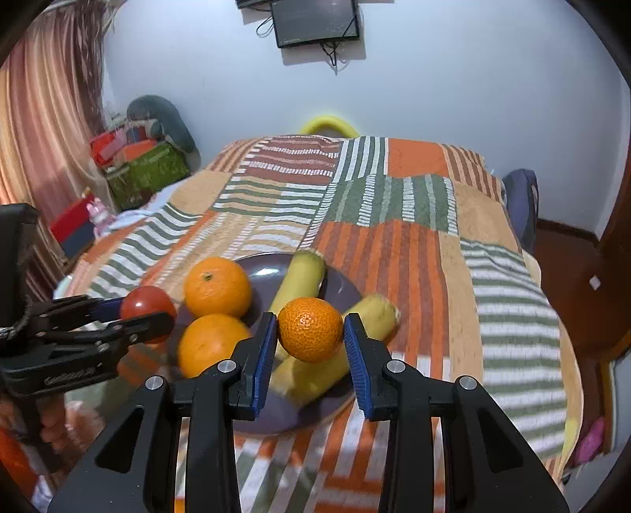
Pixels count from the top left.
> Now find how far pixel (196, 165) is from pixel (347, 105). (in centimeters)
108.9 centimeters
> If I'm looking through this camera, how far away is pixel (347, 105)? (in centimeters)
102.8 centimeters
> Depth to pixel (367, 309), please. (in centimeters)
17.5 centimeters
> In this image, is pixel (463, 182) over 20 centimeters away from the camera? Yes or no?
yes
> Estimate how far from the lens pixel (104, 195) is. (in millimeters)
1206 millimeters
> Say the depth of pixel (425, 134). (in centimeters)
100.5 centimeters
